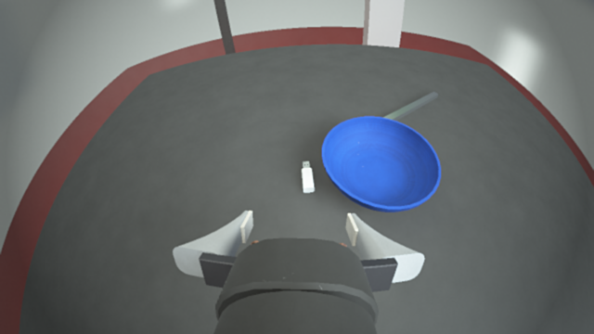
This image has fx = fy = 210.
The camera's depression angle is 49°.
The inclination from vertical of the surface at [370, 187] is 90°.
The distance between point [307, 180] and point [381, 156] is 4.4 inches.
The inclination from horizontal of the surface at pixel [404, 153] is 35°.
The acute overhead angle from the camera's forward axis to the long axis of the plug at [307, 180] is 2°.
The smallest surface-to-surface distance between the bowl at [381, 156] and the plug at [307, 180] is 0.9 inches.
